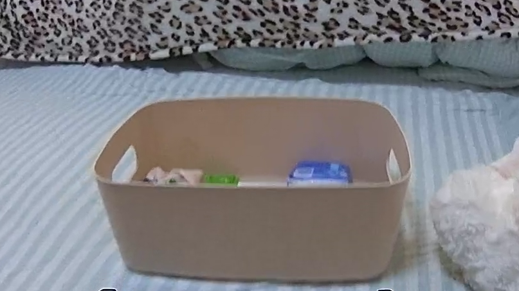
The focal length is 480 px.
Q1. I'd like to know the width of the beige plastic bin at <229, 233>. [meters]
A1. I'd put it at 0.269 m.

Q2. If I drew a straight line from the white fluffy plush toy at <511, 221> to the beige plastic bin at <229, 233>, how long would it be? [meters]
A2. The distance is about 0.256 m.

